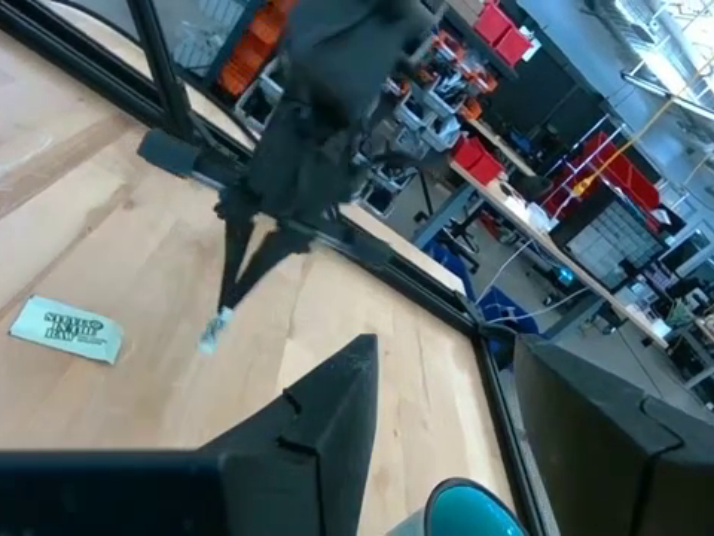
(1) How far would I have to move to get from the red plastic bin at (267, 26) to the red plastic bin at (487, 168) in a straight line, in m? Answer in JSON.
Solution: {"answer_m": 1.261}
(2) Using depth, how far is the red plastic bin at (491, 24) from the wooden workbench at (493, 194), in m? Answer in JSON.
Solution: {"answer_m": 0.711}
